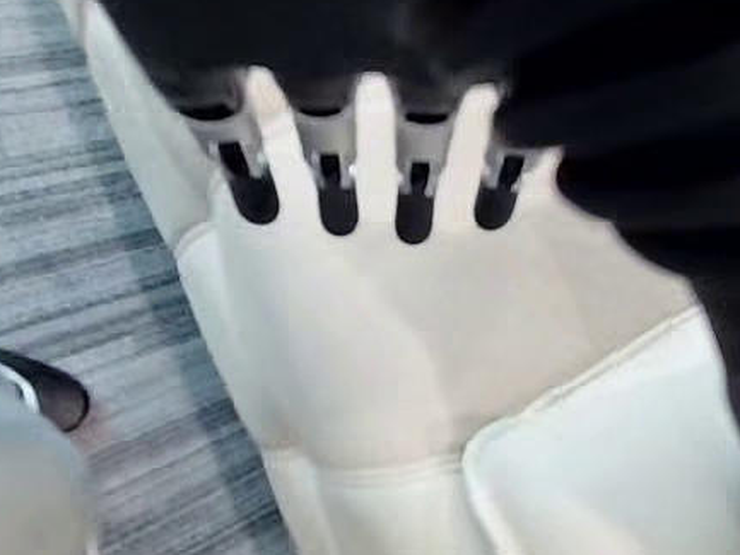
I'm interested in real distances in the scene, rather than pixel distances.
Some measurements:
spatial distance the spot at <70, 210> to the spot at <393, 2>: 53.2 centimetres
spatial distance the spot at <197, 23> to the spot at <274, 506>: 53.4 centimetres
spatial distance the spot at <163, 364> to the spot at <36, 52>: 32.5 centimetres
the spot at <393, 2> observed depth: 6.9 centimetres
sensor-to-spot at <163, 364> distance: 51.9 centimetres
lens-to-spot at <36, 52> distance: 54.1 centimetres
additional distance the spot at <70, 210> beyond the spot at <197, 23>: 44.1 centimetres
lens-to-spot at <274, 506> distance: 52.8 centimetres
